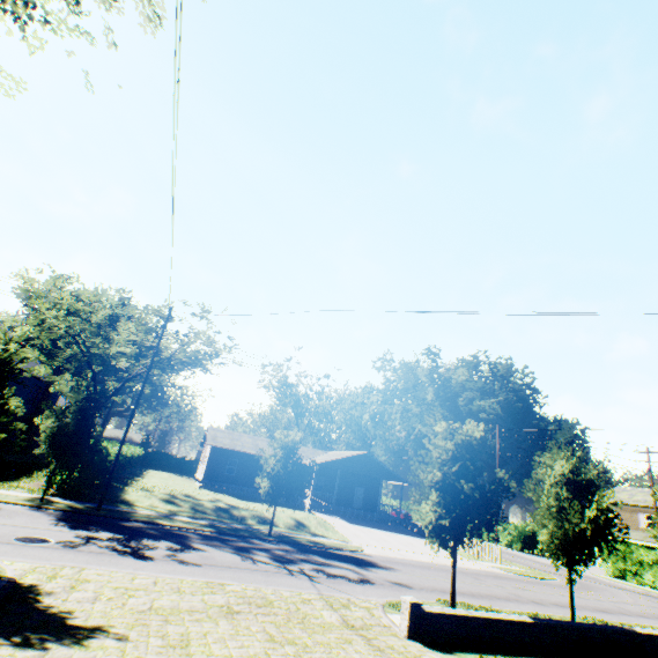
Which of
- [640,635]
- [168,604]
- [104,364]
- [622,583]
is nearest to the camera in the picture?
[168,604]

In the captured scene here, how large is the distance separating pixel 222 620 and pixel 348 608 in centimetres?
449

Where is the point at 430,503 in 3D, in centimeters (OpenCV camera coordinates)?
(402, 699, 1463)

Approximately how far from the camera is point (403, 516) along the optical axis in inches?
2424

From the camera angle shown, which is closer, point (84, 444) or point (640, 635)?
point (640, 635)

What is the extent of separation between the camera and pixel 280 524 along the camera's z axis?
2669 centimetres

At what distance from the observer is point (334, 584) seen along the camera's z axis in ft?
46.5

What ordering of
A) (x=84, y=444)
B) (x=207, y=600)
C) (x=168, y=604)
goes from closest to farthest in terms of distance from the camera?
(x=168, y=604), (x=207, y=600), (x=84, y=444)

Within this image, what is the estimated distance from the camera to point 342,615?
10.8 meters

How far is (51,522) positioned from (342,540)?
17568 millimetres

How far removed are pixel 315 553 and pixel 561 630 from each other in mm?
11598

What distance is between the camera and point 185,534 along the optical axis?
17.9 meters

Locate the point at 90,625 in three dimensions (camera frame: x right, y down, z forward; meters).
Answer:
(-4.79, 5.96, 7.19)

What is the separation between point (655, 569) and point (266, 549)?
121 feet

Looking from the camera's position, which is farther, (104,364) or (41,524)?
(104,364)

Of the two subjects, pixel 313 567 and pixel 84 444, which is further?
pixel 84 444

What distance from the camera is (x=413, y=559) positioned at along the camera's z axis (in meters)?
23.9

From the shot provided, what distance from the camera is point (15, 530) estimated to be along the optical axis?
13.0 m

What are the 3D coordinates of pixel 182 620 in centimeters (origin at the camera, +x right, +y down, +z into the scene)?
(-344, 682, 840)

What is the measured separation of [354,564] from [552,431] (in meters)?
64.8

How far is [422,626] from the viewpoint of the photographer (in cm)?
1025

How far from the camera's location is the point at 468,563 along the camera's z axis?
26.5 m

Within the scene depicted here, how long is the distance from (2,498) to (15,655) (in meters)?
16.3
